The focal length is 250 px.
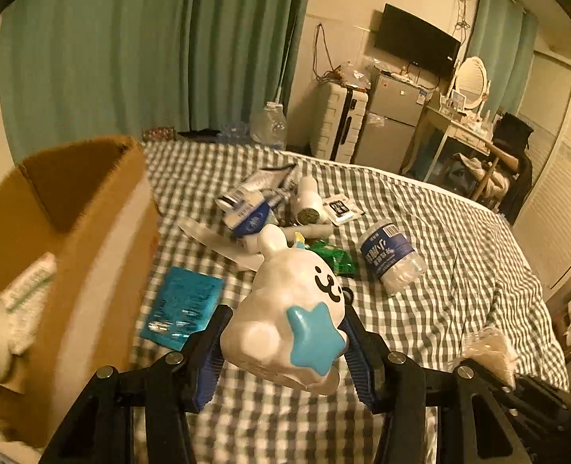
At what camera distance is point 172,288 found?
0.257 meters

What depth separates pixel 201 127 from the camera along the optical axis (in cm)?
196.4

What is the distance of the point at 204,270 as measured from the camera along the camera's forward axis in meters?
0.286

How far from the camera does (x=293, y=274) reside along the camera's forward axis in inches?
3.64

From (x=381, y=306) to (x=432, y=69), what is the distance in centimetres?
215.1

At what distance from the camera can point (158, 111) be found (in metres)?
1.506

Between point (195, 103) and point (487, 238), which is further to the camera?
point (195, 103)

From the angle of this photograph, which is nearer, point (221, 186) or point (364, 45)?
point (221, 186)

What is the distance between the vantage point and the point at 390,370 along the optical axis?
66 mm

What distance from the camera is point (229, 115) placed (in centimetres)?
191.0

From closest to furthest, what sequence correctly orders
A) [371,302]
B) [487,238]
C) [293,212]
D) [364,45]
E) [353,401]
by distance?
[353,401]
[371,302]
[293,212]
[487,238]
[364,45]

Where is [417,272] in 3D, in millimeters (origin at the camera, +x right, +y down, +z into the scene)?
(168, 49, 277)

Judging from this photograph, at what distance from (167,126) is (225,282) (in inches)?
75.03

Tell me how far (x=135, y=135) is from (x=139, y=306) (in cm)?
134.7

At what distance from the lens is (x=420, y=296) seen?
0.302 metres

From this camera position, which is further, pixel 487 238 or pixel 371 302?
pixel 487 238

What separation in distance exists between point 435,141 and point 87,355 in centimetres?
212.8

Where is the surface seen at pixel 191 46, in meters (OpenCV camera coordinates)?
(-0.735, -1.487, 1.435)

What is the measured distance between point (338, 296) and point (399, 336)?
0.220 metres

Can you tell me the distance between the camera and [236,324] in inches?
3.18

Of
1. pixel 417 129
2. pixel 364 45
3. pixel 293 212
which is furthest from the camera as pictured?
pixel 417 129

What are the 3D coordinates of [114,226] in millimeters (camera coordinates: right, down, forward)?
(-137, -6, 163)

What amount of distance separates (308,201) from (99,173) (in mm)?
277
